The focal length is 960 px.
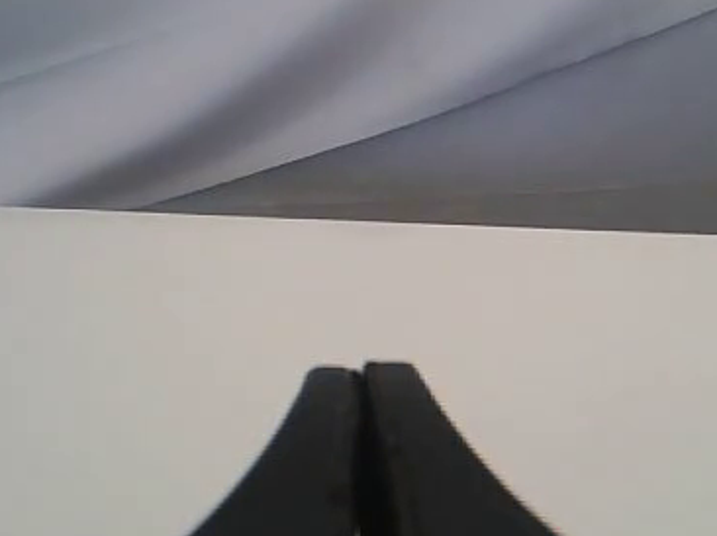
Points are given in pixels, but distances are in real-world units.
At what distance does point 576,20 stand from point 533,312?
0.518 meters

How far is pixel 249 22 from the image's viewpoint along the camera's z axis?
1002 mm

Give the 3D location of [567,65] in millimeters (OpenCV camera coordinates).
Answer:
(221, -215, 1016)

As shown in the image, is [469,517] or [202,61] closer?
[469,517]

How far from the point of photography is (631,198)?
1.082 meters

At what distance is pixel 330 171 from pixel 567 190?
0.878 ft

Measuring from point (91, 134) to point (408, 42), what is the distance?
1.212 feet

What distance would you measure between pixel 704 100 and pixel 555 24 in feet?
0.609

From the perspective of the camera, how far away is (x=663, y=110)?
3.406ft

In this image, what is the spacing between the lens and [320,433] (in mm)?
96

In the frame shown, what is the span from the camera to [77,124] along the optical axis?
1070 millimetres

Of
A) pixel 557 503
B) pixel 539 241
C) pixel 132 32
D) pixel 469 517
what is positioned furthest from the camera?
pixel 132 32

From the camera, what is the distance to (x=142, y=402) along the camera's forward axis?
0.493 meters

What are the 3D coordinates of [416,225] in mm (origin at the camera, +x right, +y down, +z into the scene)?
(41, -30, 681)

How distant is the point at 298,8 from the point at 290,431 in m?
0.941

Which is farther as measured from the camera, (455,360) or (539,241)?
(539,241)

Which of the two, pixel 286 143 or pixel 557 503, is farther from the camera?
pixel 286 143

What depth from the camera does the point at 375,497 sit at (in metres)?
0.098

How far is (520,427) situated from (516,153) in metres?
0.632

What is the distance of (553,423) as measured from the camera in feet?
1.567

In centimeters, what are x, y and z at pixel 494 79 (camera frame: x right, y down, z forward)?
(14.6, -20.3, 102.6)

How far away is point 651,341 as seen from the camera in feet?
1.790

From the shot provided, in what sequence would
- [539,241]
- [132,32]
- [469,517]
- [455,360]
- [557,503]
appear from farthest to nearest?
[132,32] > [539,241] > [455,360] > [557,503] > [469,517]
